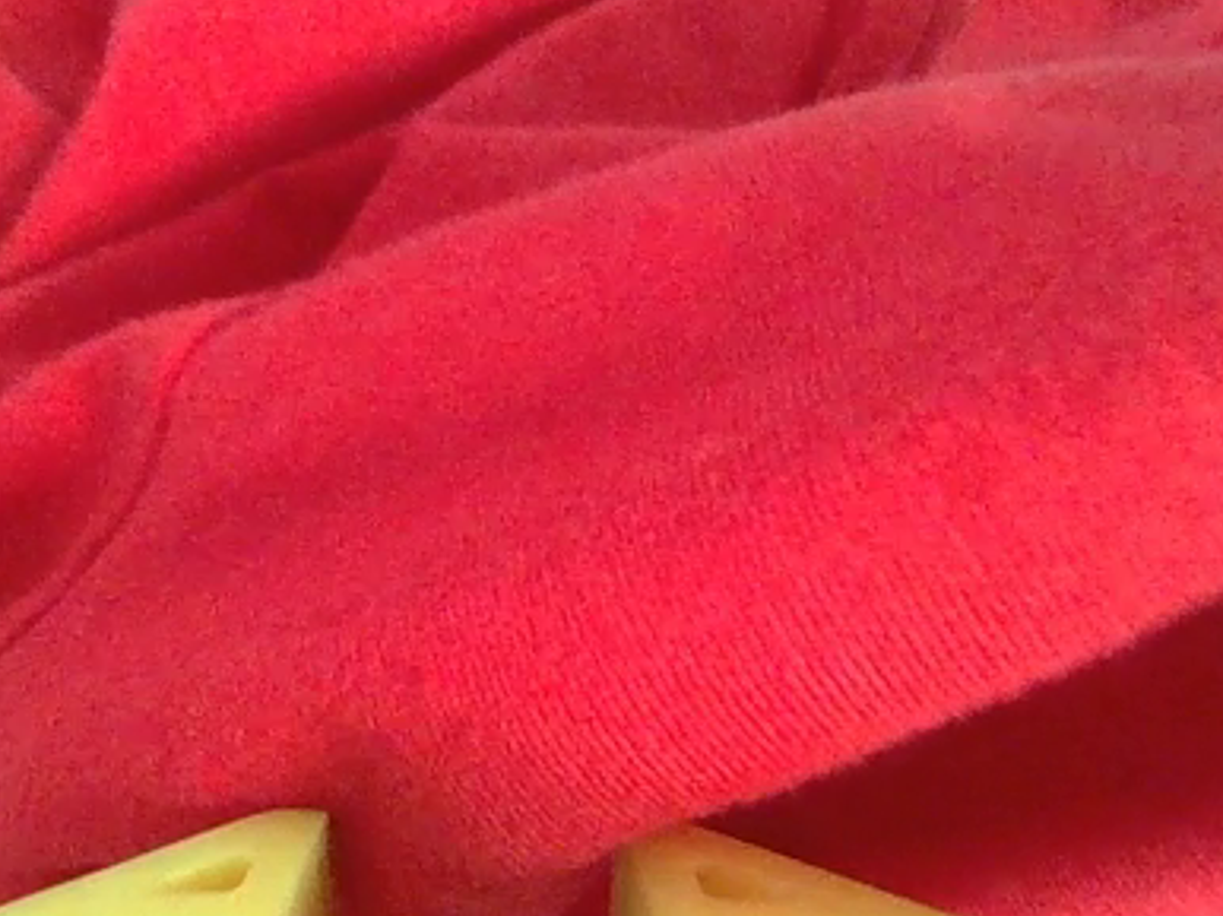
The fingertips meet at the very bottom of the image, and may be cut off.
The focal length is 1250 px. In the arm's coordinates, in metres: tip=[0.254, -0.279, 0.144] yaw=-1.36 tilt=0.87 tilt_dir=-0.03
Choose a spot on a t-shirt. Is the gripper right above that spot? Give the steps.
T-shirt: at (584, 448)
Spot straight below the gripper: (477, 877)
Offset right in the image: about 0.003 m
Offset up in the image: about 0.028 m
Image right, in the arm's axes = (cos(yaw), sin(yaw)) = (cos(-1.36), sin(-1.36)) = (0.209, -0.978)
Image up, in the arm's axes = (-sin(yaw), cos(yaw)) = (0.978, 0.209)
Move = offset right * image right + offset up * image up = 0.003 * (0.209, -0.978) + 0.028 * (0.978, 0.209) = (0.028, 0.003) m
Target = tip + move = (0.254, -0.279) + (0.028, 0.003) = (0.282, -0.276) m
Length of the move = sqrt(0.028^2 + 0.003^2) = 0.028 m
Lined up (within 0.02 m)? 0.028 >= 0.02, so no
